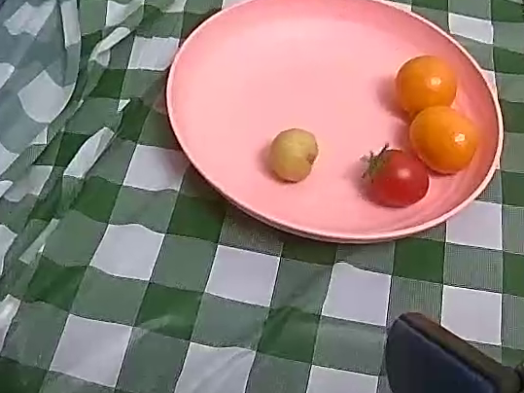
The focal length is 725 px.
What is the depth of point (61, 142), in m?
0.402
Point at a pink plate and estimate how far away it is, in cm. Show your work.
Pixel: (254, 68)
Edges: (166, 86), (501, 145)
Apparent size = √((501 − 166)² + (145 − 86)²) = 340 px
True size ≈ 19.6 cm
Distance = focal length × true size / apparent size = 725 × 19.6 / 340 = 41.8 cm
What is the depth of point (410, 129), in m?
0.392
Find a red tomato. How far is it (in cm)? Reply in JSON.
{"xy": [397, 177], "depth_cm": 36.1}
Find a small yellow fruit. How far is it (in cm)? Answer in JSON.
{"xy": [292, 155], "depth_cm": 38.0}
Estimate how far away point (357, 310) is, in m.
0.340
